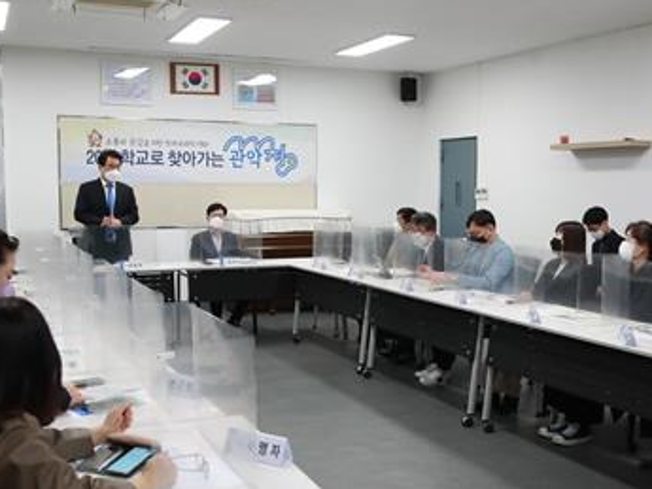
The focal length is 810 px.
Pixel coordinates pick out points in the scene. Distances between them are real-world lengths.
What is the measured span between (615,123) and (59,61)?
18.0ft

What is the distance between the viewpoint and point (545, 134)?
8.00 meters

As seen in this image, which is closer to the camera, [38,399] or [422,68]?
[38,399]

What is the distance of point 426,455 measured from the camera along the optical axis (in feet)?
13.9

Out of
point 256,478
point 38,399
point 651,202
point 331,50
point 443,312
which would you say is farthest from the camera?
point 331,50

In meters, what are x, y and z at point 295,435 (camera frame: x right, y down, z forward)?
(-0.17, 1.09, 4.60)

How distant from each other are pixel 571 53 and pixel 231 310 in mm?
4056

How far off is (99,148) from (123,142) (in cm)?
26

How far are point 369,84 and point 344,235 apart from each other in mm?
3057

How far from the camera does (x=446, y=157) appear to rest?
9.74m

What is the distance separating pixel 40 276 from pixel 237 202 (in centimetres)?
347

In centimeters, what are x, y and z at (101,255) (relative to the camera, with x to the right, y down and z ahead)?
(-191, 10, 702)

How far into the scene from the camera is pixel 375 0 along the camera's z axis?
6039mm

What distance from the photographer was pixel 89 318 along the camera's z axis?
12.1ft

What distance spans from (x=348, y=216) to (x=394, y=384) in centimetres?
425

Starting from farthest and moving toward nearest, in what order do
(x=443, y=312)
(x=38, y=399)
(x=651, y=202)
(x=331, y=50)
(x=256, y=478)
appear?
(x=331, y=50)
(x=651, y=202)
(x=443, y=312)
(x=256, y=478)
(x=38, y=399)

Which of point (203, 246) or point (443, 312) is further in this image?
point (203, 246)

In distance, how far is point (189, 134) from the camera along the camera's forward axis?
9.01 metres

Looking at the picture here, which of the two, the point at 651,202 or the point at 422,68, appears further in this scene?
the point at 422,68

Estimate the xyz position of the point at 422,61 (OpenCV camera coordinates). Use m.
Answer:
(1.07, -2.03, 9.05)

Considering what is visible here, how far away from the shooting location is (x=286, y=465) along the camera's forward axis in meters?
2.11

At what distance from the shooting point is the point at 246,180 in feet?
30.5

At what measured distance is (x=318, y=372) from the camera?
19.9 ft
